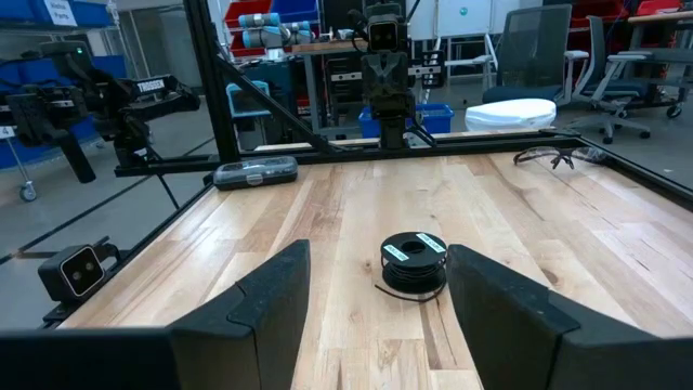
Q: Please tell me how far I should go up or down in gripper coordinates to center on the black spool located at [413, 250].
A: Down 12.6 centimeters
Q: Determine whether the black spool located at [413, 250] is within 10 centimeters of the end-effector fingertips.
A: Nope
